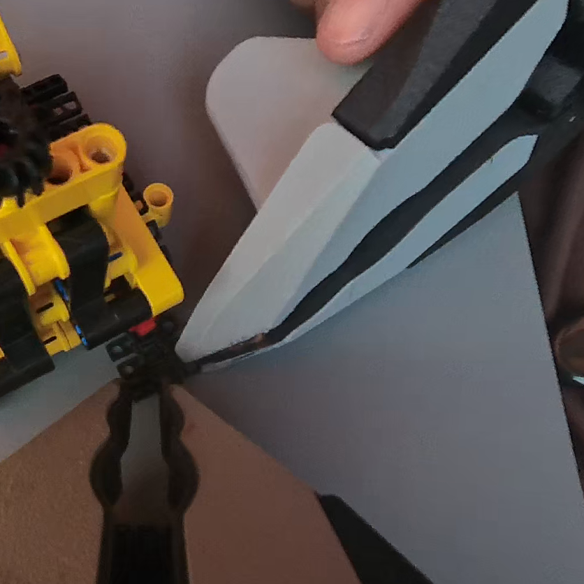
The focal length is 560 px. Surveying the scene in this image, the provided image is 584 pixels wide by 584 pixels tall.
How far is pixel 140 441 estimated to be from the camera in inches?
5.70

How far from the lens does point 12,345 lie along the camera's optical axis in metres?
0.103

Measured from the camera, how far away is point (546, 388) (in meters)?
0.207

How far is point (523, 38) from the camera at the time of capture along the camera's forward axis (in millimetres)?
134

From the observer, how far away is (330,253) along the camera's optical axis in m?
0.139

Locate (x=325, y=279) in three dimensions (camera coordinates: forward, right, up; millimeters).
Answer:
(156, 7, 2)

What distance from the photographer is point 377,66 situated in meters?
0.128

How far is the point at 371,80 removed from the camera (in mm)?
128

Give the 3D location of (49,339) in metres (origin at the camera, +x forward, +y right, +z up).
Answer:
(0.114, -0.052, -0.009)

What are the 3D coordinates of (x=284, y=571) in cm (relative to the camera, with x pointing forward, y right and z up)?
(7.6, 0.0, -4.0)

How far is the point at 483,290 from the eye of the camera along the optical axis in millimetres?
212

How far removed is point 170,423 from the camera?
0.114 metres
